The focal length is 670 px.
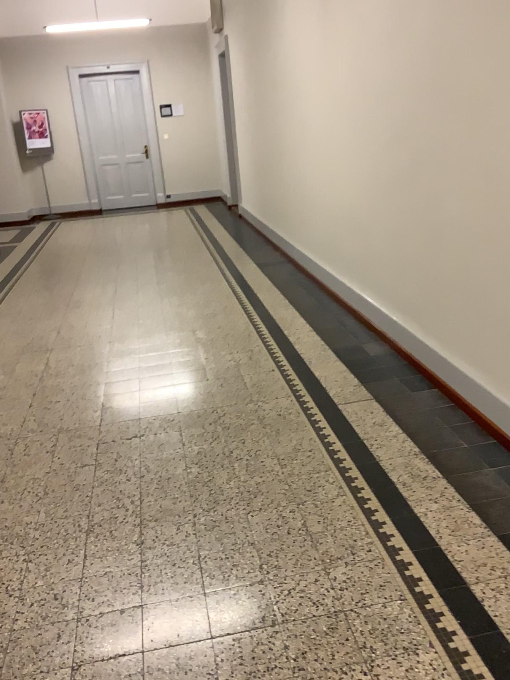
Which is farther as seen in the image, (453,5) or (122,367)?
(122,367)

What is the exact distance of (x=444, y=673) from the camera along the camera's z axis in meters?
1.76

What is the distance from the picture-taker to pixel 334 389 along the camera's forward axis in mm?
3578

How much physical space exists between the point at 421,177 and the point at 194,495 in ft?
6.44

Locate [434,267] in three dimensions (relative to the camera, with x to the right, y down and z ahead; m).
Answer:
(0.93, -0.37, 3.43)

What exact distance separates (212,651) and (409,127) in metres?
2.70

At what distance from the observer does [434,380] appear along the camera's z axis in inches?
140

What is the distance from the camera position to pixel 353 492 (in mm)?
2620

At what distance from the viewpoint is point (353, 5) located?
162 inches

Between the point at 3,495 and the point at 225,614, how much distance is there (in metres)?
1.27

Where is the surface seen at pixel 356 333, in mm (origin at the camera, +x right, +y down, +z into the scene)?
(673, -44, 4407)

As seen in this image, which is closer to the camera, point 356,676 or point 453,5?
point 356,676

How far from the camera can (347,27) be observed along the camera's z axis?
14.1 ft

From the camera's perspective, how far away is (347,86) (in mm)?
4394

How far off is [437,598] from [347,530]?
0.44 meters

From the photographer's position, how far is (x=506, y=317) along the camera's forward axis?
109 inches

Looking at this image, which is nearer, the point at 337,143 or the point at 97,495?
the point at 97,495

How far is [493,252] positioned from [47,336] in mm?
3325

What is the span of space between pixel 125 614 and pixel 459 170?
2272 millimetres

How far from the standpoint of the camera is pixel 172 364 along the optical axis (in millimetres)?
4149

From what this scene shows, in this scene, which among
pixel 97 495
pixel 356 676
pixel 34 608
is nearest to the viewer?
pixel 356 676

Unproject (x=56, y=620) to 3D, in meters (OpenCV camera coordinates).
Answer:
(-0.61, 0.87, 2.08)

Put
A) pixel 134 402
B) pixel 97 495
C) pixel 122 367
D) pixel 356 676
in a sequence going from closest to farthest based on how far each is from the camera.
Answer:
pixel 356 676, pixel 97 495, pixel 134 402, pixel 122 367
